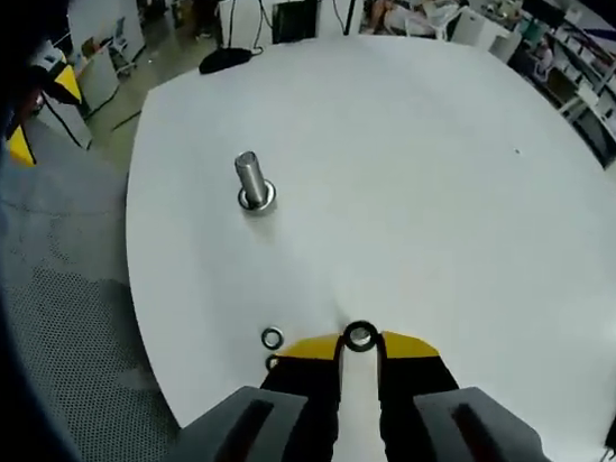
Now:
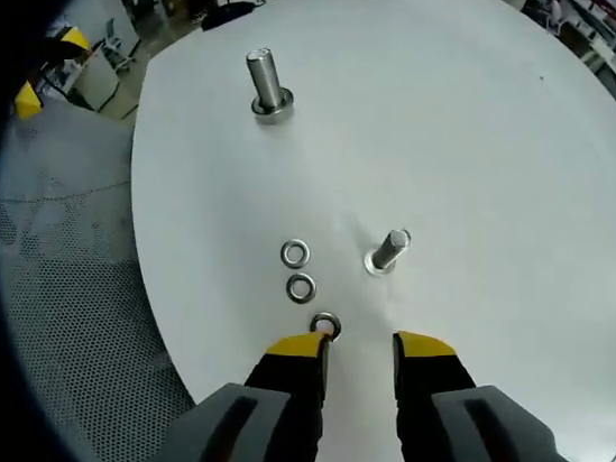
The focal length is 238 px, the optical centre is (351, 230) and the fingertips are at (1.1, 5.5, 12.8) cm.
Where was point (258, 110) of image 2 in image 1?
[244, 203]
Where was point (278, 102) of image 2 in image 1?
[263, 198]
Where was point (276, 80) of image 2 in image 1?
[261, 179]
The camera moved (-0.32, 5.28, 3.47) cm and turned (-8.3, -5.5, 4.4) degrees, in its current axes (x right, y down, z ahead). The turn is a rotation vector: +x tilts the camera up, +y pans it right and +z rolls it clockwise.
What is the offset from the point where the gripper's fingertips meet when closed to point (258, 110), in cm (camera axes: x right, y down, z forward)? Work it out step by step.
In image 1: (244, 203)
Lens distortion: too large to triangulate
Depth by eye ≈ 17.3 cm
Right of the camera ≈ -7.9 cm
Down from the camera ≈ -10.2 cm
Offset = (right, down, depth) − fingertips = (-7.9, -10.2, 17.3) − (1.1, 5.5, 12.8) = (-9.0, -15.7, 4.5) cm
Would closing now pinch that exact spot? no
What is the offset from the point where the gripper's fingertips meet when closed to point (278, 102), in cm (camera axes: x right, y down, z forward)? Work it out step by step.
In image 1: (263, 198)
Lens distortion: too large to triangulate
Depth by eye ≈ 17.1 cm
Right of the camera ≈ -6.1 cm
Down from the camera ≈ -10.6 cm
Offset = (right, down, depth) − fingertips = (-6.1, -10.6, 17.1) − (1.1, 5.5, 12.8) = (-7.2, -16.1, 4.3) cm
Would closing now pinch that exact spot? no
